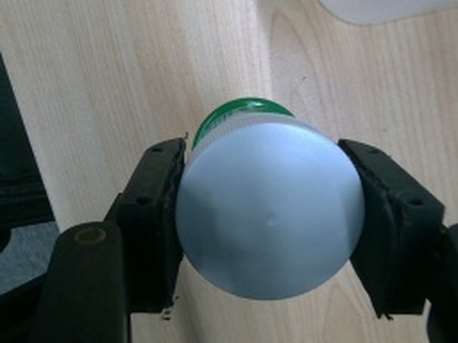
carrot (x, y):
not found
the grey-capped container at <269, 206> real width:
40 mm
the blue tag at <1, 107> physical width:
no blue tag visible
